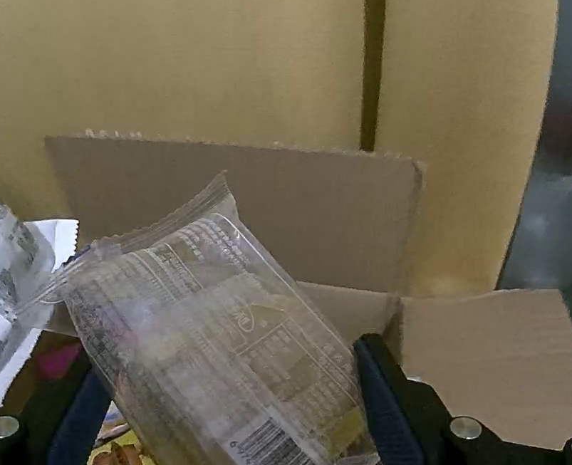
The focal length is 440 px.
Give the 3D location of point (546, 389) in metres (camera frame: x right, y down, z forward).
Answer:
(0.143, 0.084, 0.196)

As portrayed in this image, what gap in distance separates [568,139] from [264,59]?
0.416 metres

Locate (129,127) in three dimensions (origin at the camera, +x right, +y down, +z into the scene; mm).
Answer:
(-103, -71, 274)

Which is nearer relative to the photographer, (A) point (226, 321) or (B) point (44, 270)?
(A) point (226, 321)

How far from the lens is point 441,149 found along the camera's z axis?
0.228m

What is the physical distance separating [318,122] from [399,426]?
20.9 centimetres

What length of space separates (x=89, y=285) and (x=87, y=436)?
40 mm

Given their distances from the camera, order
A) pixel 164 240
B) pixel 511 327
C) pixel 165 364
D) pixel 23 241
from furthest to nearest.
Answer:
1. pixel 511 327
2. pixel 23 241
3. pixel 164 240
4. pixel 165 364

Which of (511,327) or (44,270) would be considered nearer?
(44,270)

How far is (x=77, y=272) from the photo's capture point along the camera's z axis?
10.8cm

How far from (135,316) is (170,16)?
20.1cm

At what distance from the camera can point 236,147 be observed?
0.845 feet

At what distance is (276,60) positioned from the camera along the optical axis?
0.242m

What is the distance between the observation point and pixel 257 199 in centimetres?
27.9

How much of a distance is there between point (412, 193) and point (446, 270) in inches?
2.55

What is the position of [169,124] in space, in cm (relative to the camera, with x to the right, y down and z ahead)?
(-7.4, -6.9, 27.0)

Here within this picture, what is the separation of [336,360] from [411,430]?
3.2 centimetres

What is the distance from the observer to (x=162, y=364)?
92mm

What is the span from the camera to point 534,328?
0.238 meters

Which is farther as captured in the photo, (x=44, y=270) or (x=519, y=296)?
(x=519, y=296)

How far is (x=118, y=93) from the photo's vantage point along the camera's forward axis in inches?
10.30

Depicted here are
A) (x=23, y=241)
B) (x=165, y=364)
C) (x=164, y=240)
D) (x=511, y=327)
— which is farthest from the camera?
(x=511, y=327)

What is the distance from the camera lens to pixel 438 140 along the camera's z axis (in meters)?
0.226
